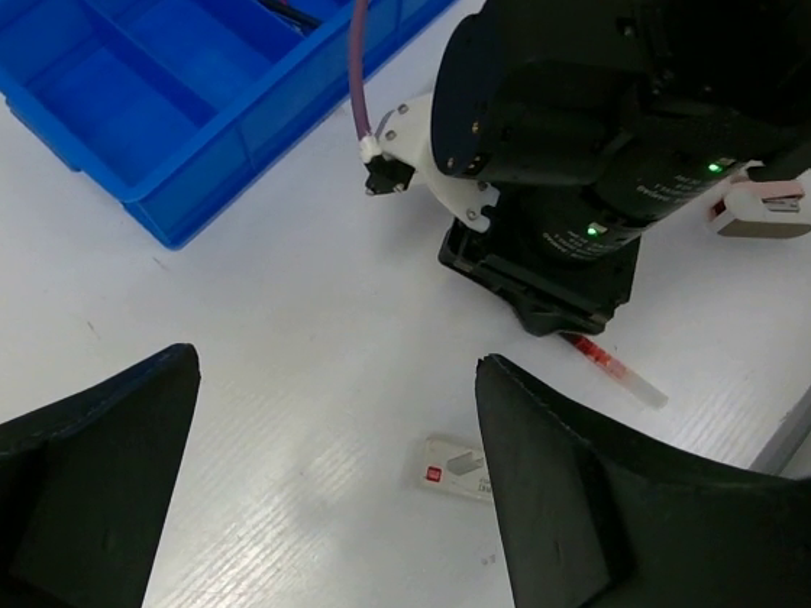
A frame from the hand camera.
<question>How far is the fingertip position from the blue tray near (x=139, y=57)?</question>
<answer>around 0.367 meters</answer>
